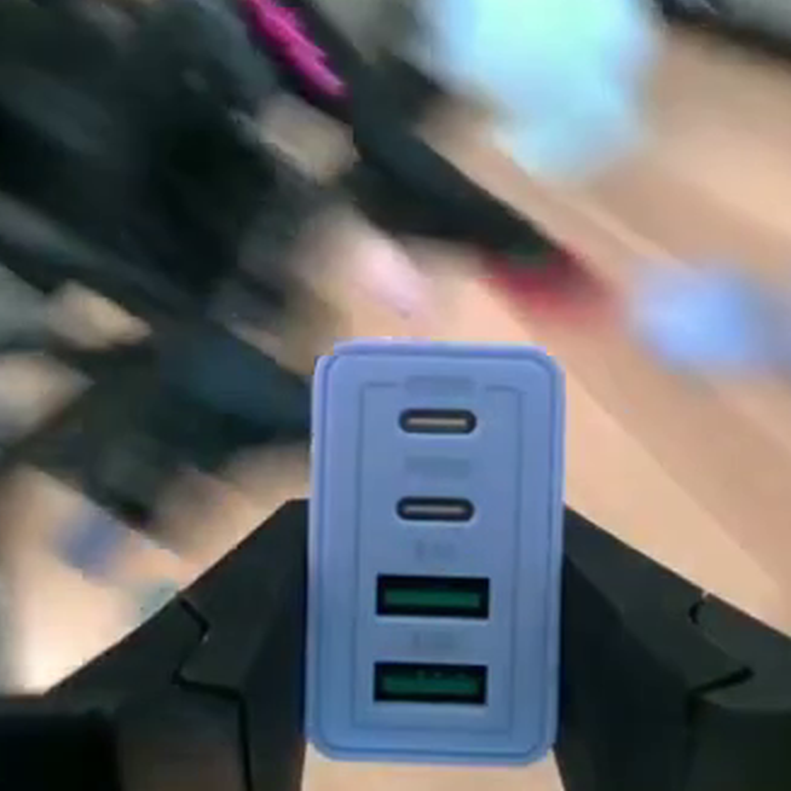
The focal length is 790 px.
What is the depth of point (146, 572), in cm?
59.1
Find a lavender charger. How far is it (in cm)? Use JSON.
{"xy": [439, 550], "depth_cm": 8.5}
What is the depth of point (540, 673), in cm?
8.4
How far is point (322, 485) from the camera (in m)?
0.086
